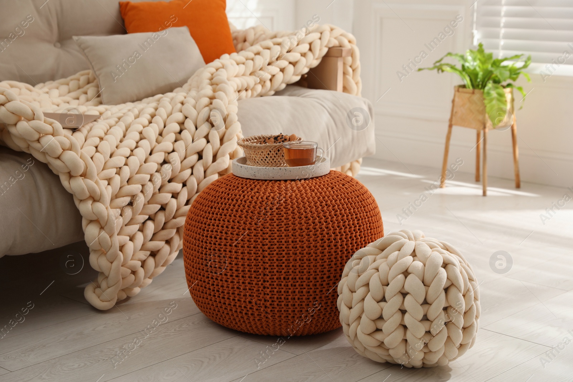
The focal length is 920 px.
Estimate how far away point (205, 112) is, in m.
2.802
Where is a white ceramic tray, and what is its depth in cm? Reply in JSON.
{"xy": [280, 171], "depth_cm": 251.1}
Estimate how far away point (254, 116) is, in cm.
300.4
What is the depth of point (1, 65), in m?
3.066
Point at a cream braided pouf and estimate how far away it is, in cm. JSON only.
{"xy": [409, 300], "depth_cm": 226.3}
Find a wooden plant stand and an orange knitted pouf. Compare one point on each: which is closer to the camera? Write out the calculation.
Wooden plant stand: pixel (481, 123), depth ≈ 400.3 cm
Orange knitted pouf: pixel (275, 250), depth ≈ 240.9 cm
Comparison: 240.9 < 400.3
Closer: orange knitted pouf
